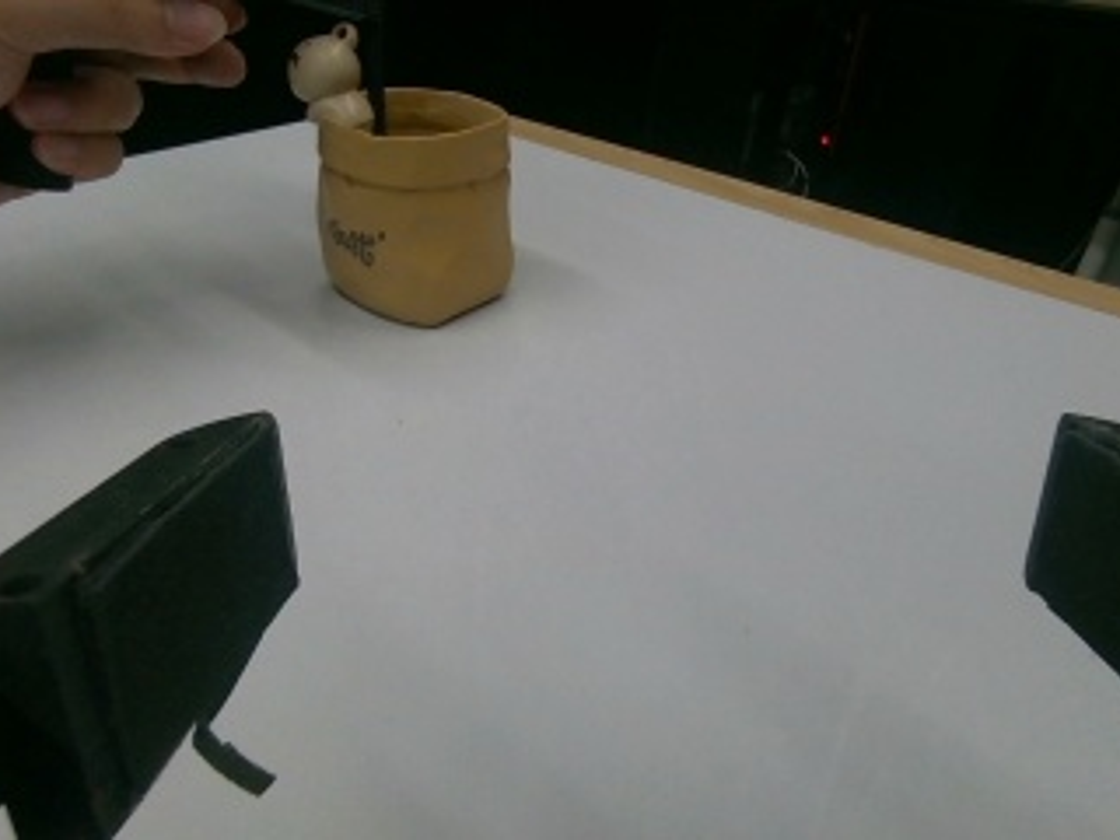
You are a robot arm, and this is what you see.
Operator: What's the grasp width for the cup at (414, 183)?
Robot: 7.5 centimetres
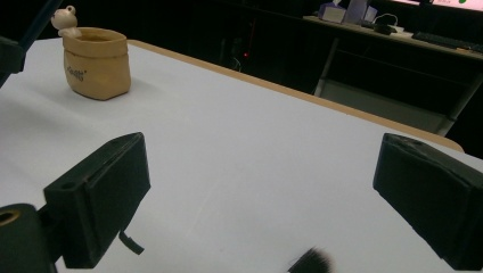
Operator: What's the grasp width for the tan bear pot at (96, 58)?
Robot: 7.8 centimetres
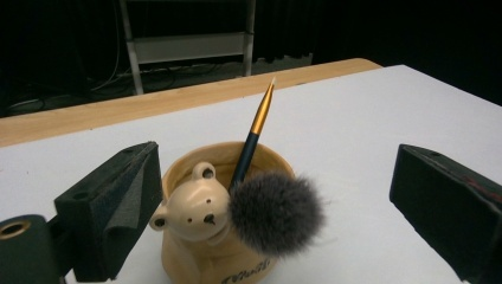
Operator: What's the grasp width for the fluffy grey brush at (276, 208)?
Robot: 2.4 centimetres
